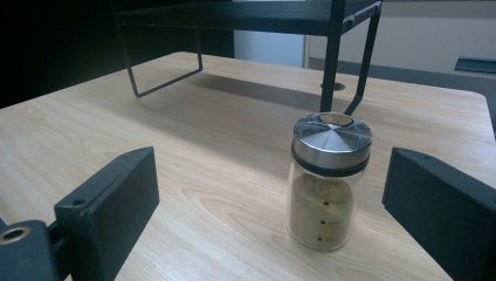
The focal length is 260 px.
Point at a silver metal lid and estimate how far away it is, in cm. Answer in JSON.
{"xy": [332, 137], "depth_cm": 20.3}
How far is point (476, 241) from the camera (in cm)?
6.4
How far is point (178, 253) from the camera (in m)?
0.264
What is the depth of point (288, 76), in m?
0.726
